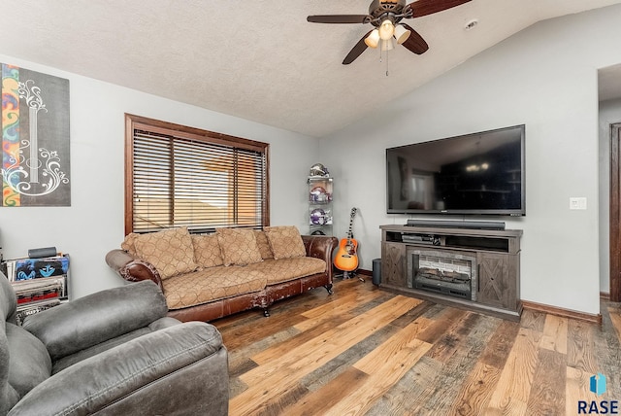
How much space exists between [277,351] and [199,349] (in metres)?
1.29

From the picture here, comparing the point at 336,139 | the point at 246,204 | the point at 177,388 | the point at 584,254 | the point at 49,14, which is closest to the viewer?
the point at 177,388

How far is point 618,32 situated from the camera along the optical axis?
8.34 feet

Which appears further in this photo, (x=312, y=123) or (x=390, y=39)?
(x=312, y=123)

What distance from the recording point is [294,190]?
14.6 feet

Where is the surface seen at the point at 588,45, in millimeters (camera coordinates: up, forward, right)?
(1593, 2670, 2725)

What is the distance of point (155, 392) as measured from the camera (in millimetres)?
854

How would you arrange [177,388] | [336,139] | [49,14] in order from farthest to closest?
[336,139], [49,14], [177,388]

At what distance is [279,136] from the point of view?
4.25 meters

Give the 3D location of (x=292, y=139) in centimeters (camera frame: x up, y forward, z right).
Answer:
(112, 445, -29)

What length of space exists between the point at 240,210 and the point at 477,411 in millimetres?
3199

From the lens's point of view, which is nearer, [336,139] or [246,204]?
[246,204]

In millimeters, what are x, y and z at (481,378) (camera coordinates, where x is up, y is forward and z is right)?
(-1103, 1765, 1110)

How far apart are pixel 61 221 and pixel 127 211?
51 centimetres

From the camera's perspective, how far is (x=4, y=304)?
3.59 ft

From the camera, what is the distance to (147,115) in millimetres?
2949

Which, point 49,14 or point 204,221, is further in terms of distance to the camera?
point 204,221

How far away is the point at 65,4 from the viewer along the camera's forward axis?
1.89 metres

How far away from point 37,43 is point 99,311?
7.36 feet

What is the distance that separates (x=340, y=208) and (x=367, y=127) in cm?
138

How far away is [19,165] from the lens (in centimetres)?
224

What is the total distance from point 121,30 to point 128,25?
3.2 inches

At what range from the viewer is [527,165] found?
2.98m
